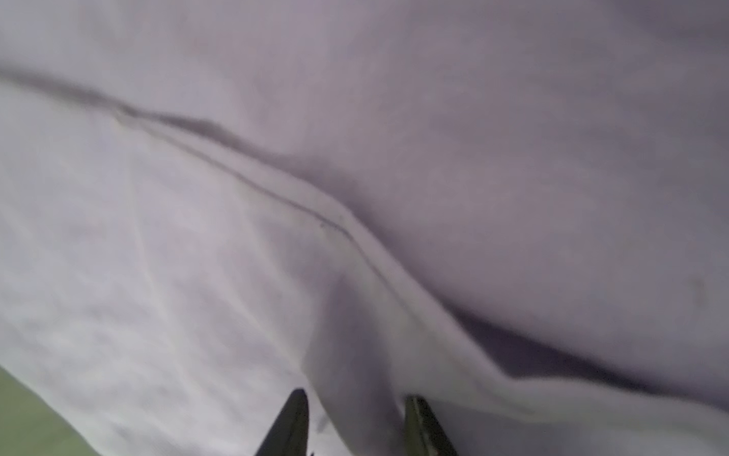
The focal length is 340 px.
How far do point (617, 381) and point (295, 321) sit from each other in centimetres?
8.4

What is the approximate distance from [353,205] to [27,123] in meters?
0.130

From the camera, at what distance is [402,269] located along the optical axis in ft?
0.301

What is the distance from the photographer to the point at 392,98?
0.083 meters

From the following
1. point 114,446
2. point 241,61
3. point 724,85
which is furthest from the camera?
point 114,446

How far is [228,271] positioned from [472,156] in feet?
0.267

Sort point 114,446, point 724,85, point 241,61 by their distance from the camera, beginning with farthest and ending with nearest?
1. point 114,446
2. point 241,61
3. point 724,85

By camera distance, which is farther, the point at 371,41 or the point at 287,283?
the point at 287,283

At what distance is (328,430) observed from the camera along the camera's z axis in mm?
113

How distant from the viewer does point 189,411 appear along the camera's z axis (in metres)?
0.133

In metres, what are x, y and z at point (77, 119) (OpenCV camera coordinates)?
(-0.098, -0.035, 0.115)

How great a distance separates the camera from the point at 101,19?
10.3cm

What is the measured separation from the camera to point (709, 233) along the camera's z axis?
68mm

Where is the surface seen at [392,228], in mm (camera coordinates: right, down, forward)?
(7, 0, 91)

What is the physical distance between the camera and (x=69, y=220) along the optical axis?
127 mm

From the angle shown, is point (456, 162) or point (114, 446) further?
point (114, 446)

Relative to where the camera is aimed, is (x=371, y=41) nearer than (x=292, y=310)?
Yes

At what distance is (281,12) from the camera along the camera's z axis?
0.085 m

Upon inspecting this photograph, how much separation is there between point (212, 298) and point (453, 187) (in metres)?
0.086

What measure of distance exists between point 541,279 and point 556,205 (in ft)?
0.054

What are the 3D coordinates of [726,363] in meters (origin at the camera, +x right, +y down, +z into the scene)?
(0.073, 0.025, 0.071)

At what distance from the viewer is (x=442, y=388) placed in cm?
9.4

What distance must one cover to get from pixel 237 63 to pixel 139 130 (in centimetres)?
4.1
